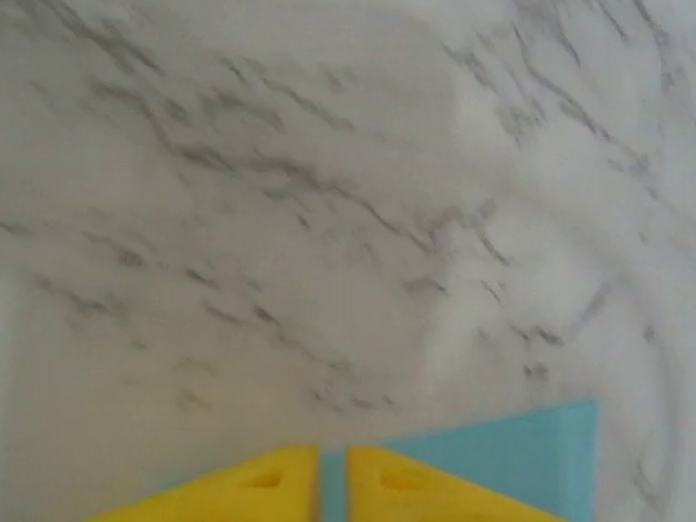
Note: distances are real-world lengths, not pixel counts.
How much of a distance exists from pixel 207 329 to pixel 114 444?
0.058ft

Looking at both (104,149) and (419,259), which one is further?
(419,259)

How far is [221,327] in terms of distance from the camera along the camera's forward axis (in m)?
0.083

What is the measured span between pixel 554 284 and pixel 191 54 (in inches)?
3.14

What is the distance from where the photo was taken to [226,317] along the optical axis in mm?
84

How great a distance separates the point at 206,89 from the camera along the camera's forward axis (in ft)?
0.260

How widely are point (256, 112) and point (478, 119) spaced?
0.041 meters

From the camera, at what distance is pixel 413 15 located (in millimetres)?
98

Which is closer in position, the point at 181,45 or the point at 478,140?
the point at 181,45

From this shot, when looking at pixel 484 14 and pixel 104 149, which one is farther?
pixel 484 14

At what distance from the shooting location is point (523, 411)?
0.401 feet

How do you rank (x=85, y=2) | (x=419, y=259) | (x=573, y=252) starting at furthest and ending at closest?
(x=573, y=252), (x=419, y=259), (x=85, y=2)

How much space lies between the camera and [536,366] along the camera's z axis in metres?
0.123

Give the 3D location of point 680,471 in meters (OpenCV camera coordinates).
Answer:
(0.082, 0.052, 0.162)

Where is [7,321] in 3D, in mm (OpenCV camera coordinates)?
(-36, 6, 68)

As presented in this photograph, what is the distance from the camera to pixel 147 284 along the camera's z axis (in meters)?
0.077

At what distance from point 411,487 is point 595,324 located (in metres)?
0.071

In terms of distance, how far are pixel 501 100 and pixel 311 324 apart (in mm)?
51

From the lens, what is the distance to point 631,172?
137mm

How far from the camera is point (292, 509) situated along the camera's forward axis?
0.070 meters

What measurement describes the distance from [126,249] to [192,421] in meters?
0.024

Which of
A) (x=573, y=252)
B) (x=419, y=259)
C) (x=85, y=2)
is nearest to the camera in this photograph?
(x=85, y=2)

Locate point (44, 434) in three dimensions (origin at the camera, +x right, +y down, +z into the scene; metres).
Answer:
(-0.034, 0.019, 0.071)
